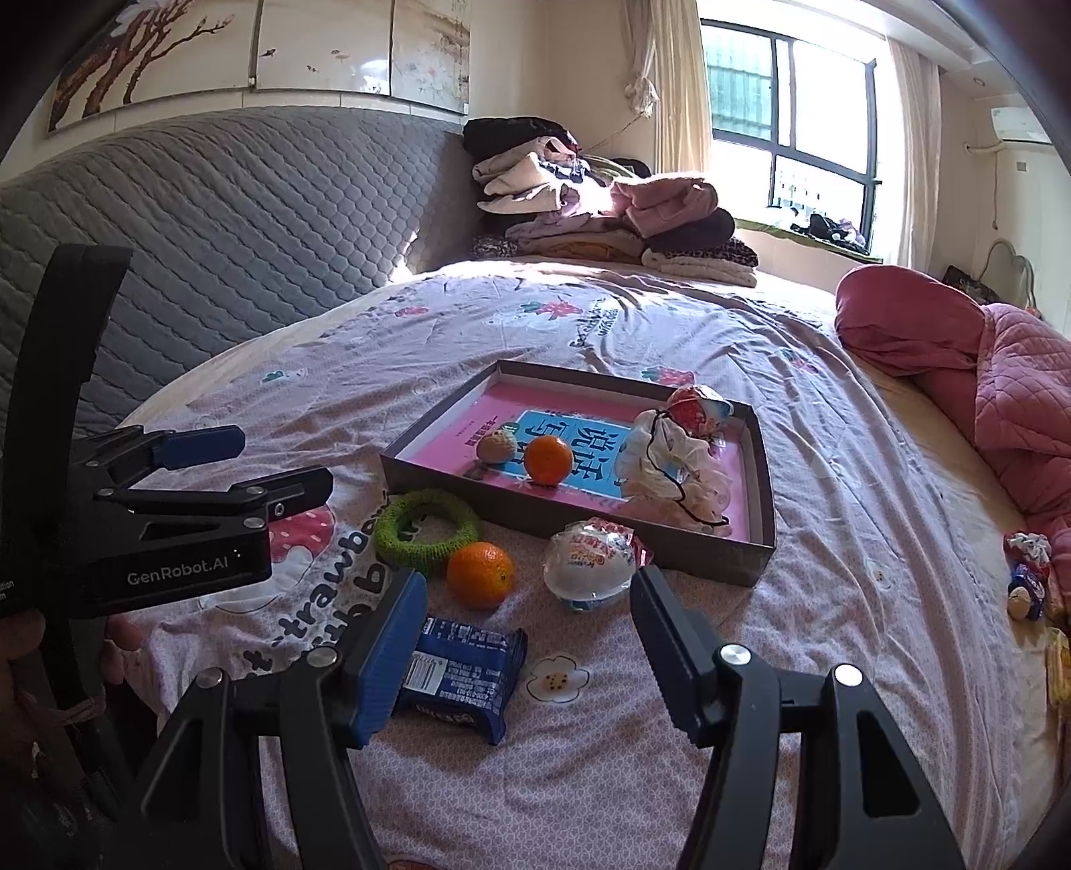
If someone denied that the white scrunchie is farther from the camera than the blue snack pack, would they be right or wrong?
wrong
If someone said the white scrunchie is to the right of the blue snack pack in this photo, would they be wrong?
no
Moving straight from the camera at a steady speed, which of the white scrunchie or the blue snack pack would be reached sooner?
the blue snack pack
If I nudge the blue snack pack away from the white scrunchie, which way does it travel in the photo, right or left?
left
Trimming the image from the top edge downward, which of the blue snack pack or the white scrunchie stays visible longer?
the blue snack pack
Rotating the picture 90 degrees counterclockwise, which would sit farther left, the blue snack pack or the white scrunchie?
the white scrunchie
